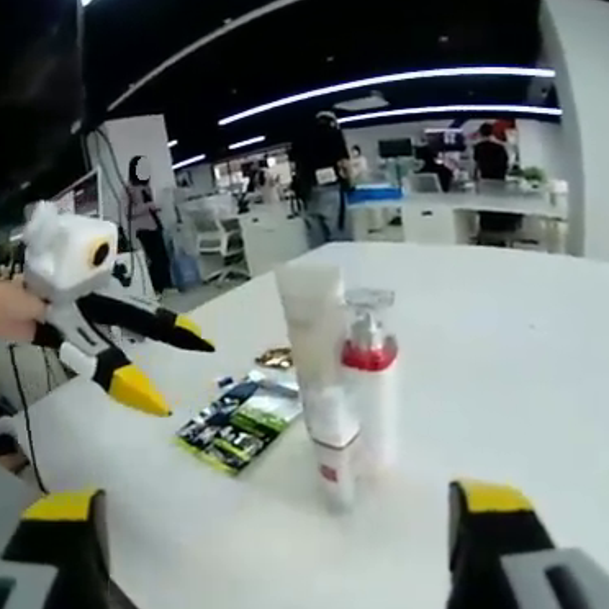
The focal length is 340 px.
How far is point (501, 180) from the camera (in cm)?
287.7
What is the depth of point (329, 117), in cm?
204.6
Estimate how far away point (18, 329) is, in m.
0.252
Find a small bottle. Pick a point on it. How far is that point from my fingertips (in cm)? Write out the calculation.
Where the fingertips would meet: at (305, 476), depth ≈ 12.8 cm
Small bottle: at (369, 351), depth ≈ 23.3 cm
Forward = object depth − fingertip depth = 23.3 − 12.8 = 10.5 cm
Right of the fingertips ≈ 5.3 cm
Down from the fingertips ≈ -4.5 cm
Distance = √(forward² + right² + down²) = √(10.5² + 5.3² + (-4.5)²) = 12.6 cm
